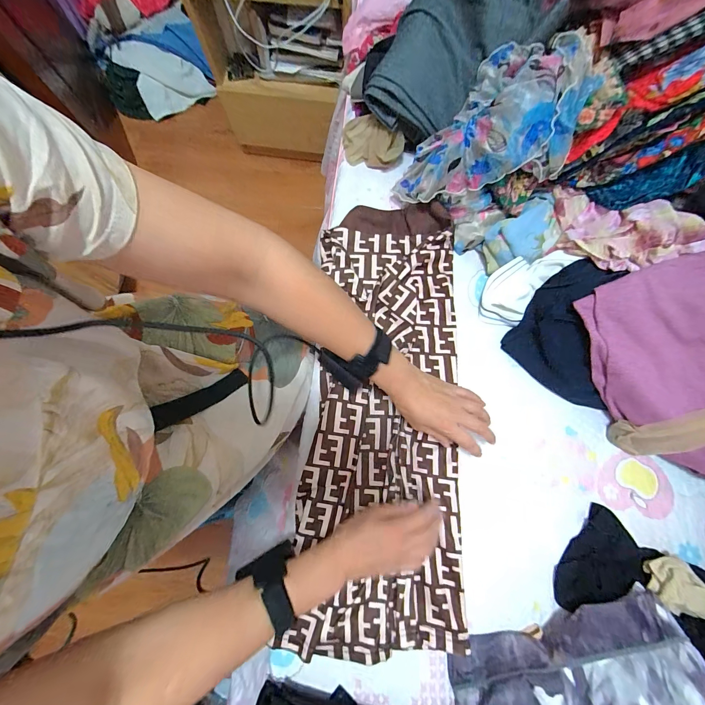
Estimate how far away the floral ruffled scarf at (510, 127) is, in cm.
48.1
